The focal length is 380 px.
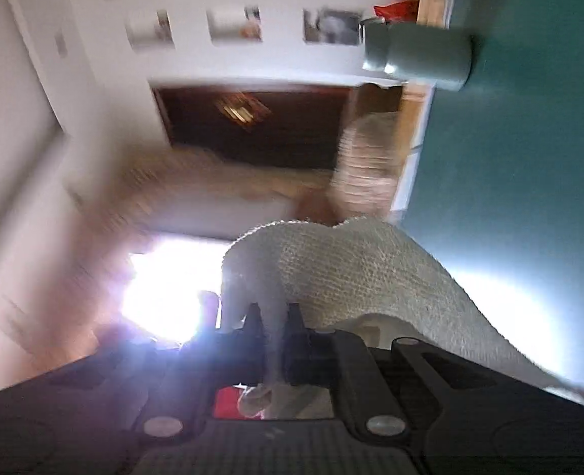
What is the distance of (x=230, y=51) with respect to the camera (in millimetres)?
2267

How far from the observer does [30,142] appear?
6.705 ft

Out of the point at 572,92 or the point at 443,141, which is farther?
the point at 443,141

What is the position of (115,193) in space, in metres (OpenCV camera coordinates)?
(-1.452, -0.361, 2.837)

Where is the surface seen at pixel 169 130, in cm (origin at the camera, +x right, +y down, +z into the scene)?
(-102.9, -90.0, 296.0)

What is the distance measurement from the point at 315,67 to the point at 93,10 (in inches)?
64.69

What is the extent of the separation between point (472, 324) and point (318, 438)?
0.112m

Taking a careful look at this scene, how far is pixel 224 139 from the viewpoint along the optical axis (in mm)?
3162

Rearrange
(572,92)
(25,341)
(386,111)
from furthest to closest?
(25,341)
(386,111)
(572,92)

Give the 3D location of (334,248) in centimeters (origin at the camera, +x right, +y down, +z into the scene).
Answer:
(1.6, 0.4, 14.0)

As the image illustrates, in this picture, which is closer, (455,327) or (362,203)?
(455,327)

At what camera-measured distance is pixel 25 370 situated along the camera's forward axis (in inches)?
82.02

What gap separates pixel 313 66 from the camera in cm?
229.2

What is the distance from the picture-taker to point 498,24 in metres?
0.277

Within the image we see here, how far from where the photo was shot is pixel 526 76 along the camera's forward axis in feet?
0.787

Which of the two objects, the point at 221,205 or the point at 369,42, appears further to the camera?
the point at 221,205

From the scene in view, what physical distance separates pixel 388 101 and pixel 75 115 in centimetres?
225.1

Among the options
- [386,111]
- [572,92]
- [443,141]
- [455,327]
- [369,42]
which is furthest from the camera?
[386,111]

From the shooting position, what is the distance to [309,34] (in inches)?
82.25

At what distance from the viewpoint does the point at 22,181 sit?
6.633ft

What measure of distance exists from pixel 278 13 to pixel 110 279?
215.8 centimetres

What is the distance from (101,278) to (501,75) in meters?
2.756

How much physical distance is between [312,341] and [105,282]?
108.66 inches
